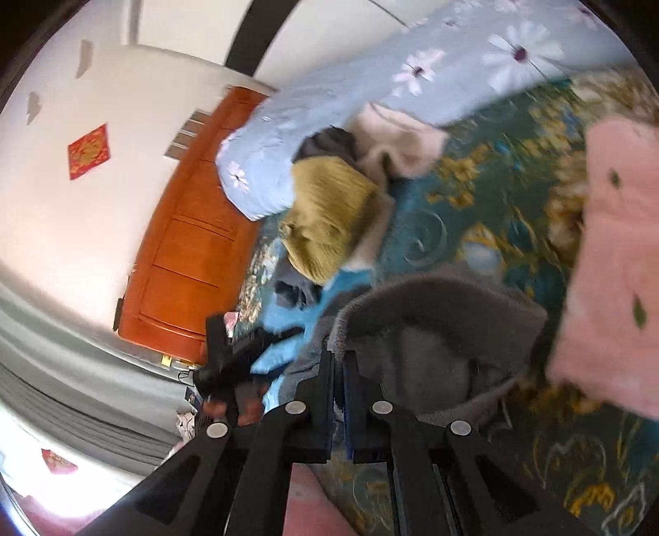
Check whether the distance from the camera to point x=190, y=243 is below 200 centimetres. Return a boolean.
true
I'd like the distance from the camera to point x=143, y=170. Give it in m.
1.095 metres
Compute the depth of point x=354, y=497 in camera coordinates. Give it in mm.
274 millimetres
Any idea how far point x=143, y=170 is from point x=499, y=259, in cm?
175.0 centimetres
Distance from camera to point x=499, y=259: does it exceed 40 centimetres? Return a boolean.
false
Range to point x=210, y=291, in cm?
119.5 centimetres
